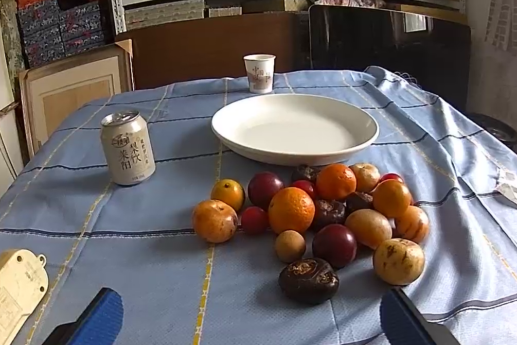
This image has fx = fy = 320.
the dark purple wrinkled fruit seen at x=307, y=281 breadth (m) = 0.042
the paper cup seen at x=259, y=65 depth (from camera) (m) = 0.661
